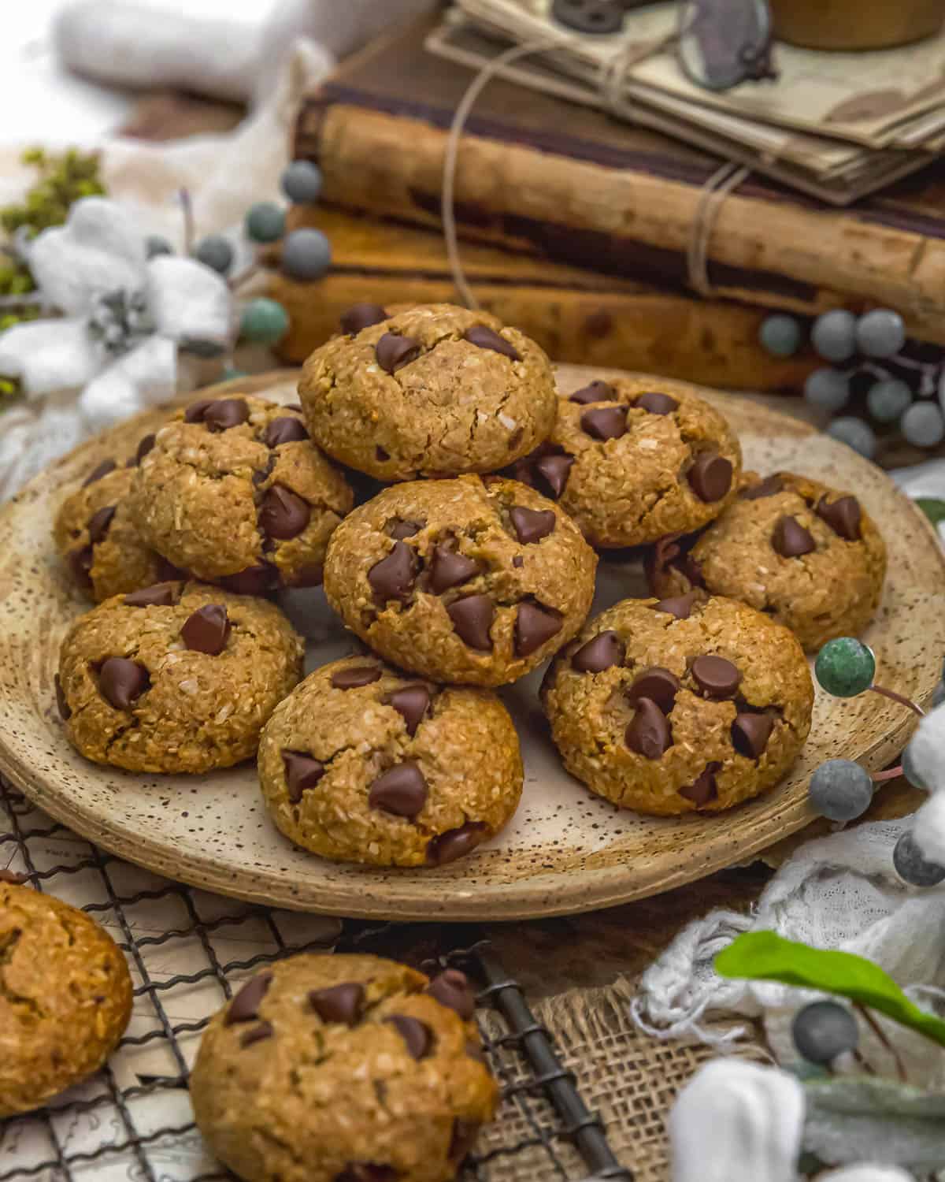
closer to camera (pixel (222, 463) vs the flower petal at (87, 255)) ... Pixel (222, 463)
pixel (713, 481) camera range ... 441 millimetres
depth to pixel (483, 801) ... 402 millimetres
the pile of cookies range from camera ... 409 millimetres
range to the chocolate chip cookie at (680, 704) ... 412 millimetres
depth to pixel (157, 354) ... 533 millimetres
